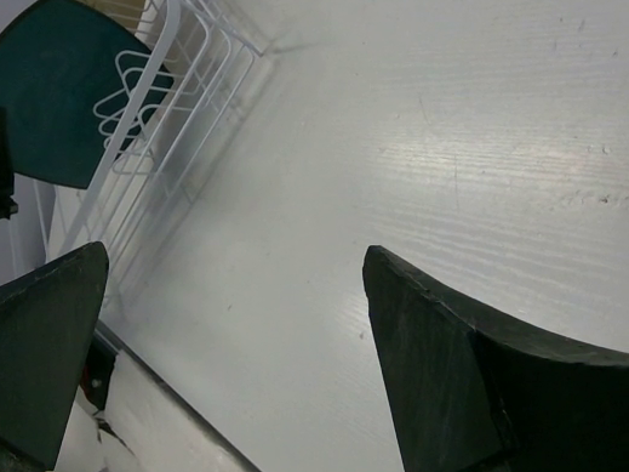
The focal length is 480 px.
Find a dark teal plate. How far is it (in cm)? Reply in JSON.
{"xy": [45, 69], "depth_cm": 43.8}
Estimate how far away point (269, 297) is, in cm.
39.1
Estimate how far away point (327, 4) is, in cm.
37.4
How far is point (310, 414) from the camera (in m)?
0.344
